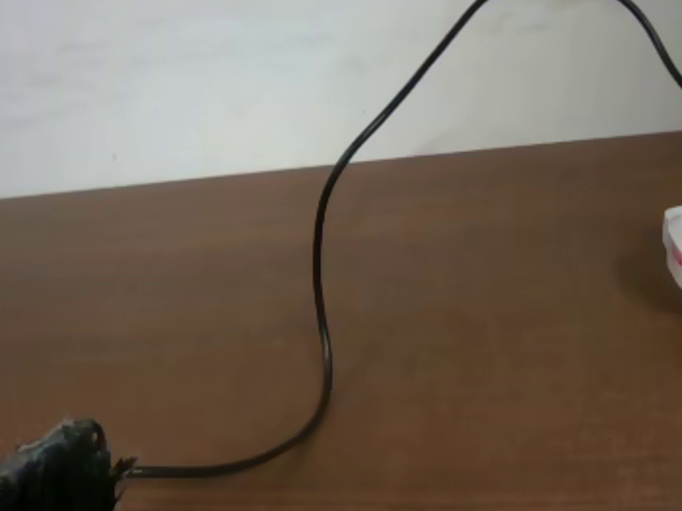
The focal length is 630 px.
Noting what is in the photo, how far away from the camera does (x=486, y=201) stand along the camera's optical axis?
515 mm

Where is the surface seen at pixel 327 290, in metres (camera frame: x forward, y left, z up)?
(0.450, 0.008, -0.024)

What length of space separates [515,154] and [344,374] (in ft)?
1.028

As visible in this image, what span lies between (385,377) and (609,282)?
0.159 metres

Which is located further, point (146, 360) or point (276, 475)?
point (146, 360)

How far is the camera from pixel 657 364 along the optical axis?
1.070 ft

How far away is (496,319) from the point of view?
0.386 meters

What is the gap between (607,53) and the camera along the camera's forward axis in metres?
0.539

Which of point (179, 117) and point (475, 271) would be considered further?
point (179, 117)

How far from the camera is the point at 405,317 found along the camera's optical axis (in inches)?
15.98

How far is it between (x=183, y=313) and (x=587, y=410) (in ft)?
0.917

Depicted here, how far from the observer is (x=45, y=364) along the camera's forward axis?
17.31 inches

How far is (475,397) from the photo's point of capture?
1.097 feet

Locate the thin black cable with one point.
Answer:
(317, 267)

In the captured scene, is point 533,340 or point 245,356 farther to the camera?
point 245,356

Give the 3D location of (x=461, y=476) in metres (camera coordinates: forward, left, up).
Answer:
(0.295, -0.057, -0.103)

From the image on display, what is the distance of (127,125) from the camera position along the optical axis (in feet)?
2.130

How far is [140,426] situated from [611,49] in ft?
1.579
